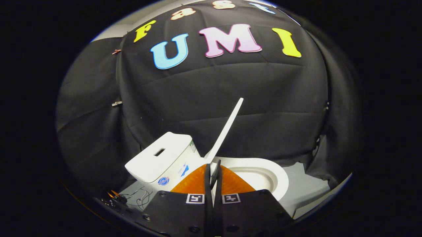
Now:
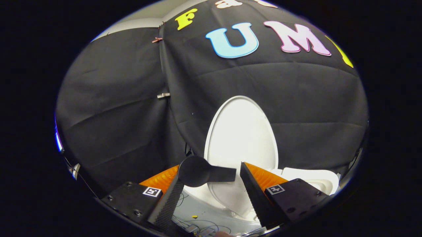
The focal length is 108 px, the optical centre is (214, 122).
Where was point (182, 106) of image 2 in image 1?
[131, 112]
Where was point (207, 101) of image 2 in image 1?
[150, 106]
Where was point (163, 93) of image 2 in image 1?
[116, 101]
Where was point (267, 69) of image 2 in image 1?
[192, 75]
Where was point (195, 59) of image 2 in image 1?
[140, 70]
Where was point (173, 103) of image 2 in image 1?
[125, 110]
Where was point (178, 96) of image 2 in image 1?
[128, 104]
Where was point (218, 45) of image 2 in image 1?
[157, 58]
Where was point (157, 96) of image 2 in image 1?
[112, 105]
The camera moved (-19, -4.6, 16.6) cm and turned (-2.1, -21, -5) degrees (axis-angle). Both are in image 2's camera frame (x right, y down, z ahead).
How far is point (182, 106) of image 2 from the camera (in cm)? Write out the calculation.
In image 1: (131, 112)
Lens distortion: too large to triangulate
Depth by eye ≈ 104.9 cm
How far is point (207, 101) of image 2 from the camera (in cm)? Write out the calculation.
In image 1: (150, 106)
Lens distortion: too large to triangulate
Depth by eye ≈ 91.6 cm
